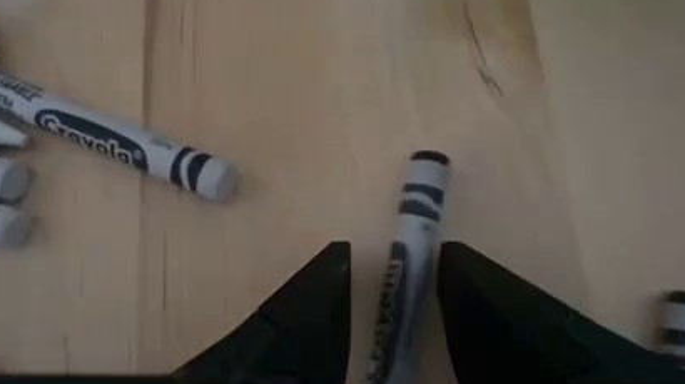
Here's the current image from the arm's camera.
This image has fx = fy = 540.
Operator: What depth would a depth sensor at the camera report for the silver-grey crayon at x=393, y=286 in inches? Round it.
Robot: 4 in.
